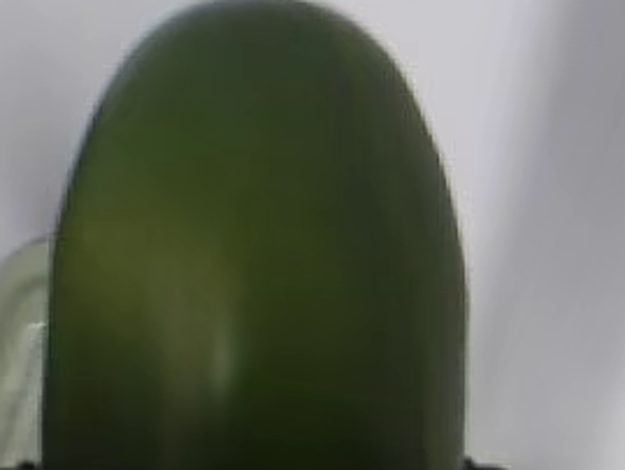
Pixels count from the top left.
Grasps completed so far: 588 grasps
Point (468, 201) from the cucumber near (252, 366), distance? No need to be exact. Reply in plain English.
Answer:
They're about 10 inches apart.
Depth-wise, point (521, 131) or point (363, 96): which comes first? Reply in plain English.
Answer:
I'd say point (363, 96).
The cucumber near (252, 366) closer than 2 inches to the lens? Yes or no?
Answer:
no
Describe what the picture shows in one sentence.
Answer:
A smooth, dark green object with a rounded top fills much of the view against a blurry pale background, with part of a pale greenish item at the left edge.
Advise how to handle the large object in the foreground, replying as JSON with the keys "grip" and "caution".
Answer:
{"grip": "close evenly on both sides of the rounded body", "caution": "its smooth surface may slip, so hold it firmly but gently"}
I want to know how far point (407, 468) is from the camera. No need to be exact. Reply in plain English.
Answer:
It's 4 inches away.
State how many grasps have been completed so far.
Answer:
So far, 588 grasps have been completed.
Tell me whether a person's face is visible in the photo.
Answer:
No, no face is visible.
